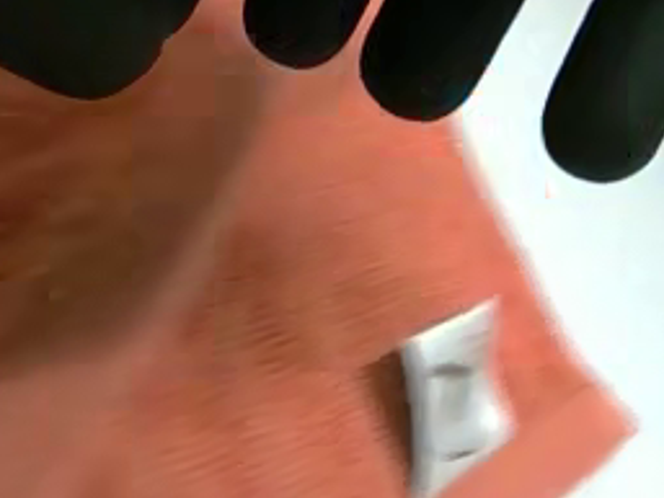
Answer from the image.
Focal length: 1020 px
Operator: Estimate depth: the white label at x=450, y=403.
[A] 34 cm [B] 22 cm [C] 9 cm [D] 14 cm
Robot: [B]
Operator: I need to know: is the spot at pixel x=143, y=434 over 30 cm from the camera?
[A] Yes [B] No
Robot: [B]
Operator: Let me know the depth of the spot at pixel x=549, y=292.
[A] 48 cm [B] 74 cm [C] 20 cm [D] 31 cm
Robot: [D]
Operator: Estimate how far from the lens the spot at pixel x=153, y=408 is.
[A] 17 cm [B] 10 cm
Robot: [A]
Operator: Identify the one closer to the camera: the spot at pixel x=654, y=298 or the spot at pixel x=158, y=393.
[A] the spot at pixel x=158, y=393 [B] the spot at pixel x=654, y=298
Robot: [A]
Operator: What distance separates the spot at pixel x=577, y=316 from the camera?
[A] 69 cm [B] 15 cm [C] 32 cm [D] 7 cm
Robot: [C]
